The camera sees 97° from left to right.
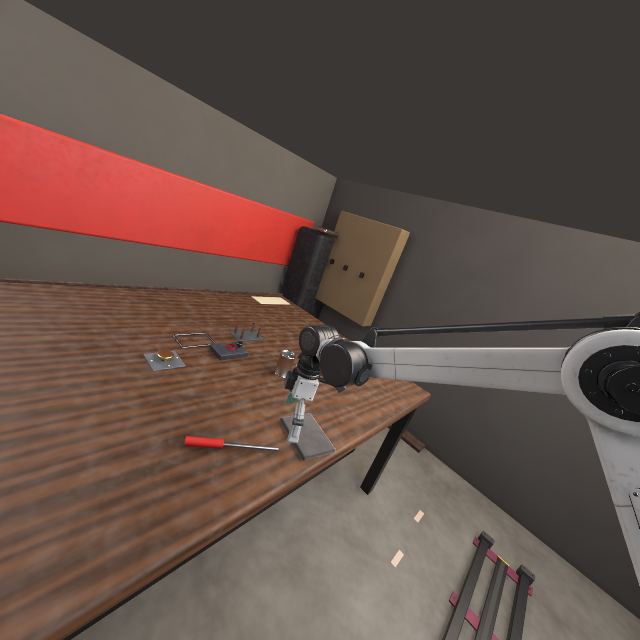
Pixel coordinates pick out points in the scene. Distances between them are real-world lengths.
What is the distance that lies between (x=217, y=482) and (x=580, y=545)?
7.780 feet

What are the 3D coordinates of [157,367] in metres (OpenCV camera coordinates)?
(-0.584, 0.171, 1.005)

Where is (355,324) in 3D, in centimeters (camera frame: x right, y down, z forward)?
(35.7, 4.5, 281.2)

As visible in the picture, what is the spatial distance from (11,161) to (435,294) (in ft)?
8.89

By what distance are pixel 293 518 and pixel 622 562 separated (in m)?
1.94

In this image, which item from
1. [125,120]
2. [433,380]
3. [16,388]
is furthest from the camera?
[125,120]

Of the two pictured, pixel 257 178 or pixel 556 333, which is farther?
pixel 257 178

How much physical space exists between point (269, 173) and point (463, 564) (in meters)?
2.99

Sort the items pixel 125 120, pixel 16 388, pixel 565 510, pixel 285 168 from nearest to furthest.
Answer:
pixel 16 388 → pixel 125 120 → pixel 565 510 → pixel 285 168

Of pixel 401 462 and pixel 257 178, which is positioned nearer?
pixel 401 462

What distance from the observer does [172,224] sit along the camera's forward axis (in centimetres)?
203.9

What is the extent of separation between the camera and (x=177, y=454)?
73.2cm

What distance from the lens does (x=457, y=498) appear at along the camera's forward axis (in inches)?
77.81

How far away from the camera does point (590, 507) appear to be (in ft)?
5.60

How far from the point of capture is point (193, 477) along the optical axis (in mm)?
690

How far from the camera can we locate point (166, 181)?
1.89 m

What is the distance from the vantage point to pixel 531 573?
61.40 inches

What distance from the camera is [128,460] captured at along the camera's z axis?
2.218 ft

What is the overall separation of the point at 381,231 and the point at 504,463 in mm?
1994

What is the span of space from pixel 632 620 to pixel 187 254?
362.5 cm

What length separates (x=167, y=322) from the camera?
1.33m

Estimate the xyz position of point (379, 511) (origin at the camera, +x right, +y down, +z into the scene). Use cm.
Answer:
(35.7, 114.9, 167.8)

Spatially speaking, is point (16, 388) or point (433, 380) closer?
point (433, 380)
